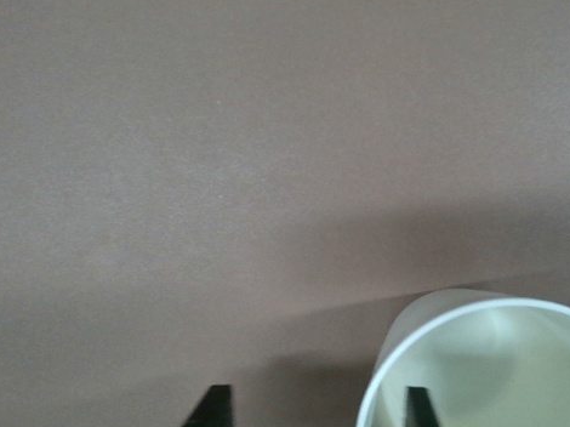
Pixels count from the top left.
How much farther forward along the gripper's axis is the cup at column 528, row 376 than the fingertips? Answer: about 0.7 in
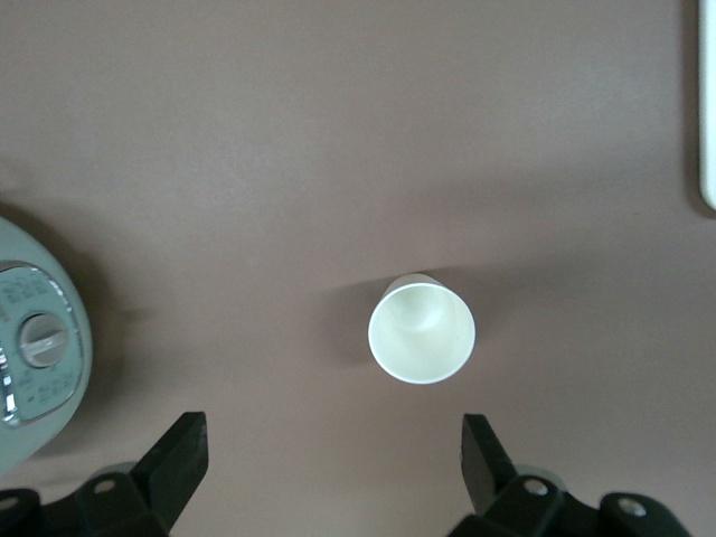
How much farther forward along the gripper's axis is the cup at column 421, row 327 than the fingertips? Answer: about 9.1 in
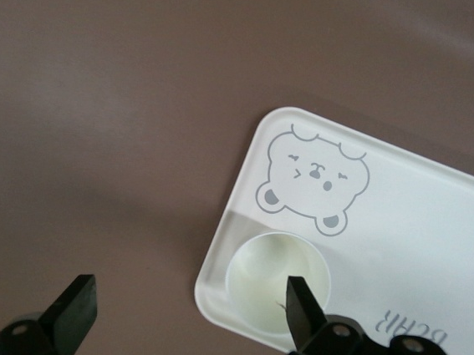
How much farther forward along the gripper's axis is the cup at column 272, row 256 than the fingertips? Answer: about 5.9 in
